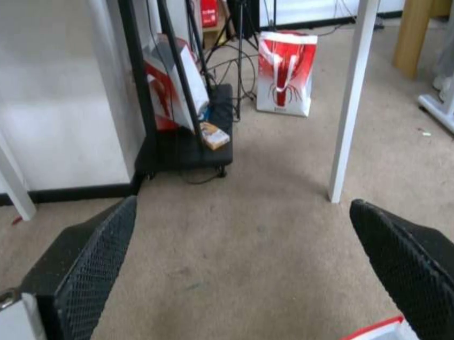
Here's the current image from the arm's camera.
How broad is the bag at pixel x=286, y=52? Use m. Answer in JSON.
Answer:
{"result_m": 0.259}
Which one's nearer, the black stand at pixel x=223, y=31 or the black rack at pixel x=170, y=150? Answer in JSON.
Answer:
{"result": "black rack"}
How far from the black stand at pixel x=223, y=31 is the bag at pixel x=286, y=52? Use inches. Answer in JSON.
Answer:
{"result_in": 43.3}
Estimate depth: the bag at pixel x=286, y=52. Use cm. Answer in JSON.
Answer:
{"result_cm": 126.7}
